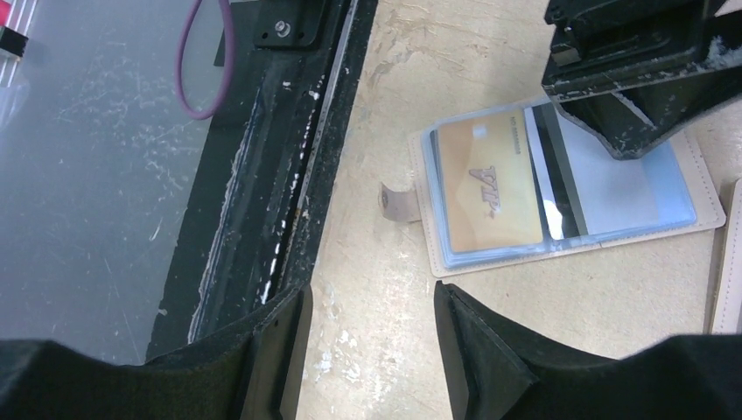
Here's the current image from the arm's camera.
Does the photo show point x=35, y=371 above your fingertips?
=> no
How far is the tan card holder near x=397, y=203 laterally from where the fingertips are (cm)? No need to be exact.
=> right 2 cm
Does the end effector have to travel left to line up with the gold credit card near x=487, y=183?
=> no
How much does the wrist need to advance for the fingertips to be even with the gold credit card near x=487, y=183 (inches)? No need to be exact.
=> 4 in
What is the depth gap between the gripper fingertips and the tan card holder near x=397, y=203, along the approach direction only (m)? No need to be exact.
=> 0.12 m
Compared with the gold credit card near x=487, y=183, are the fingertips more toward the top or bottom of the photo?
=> bottom
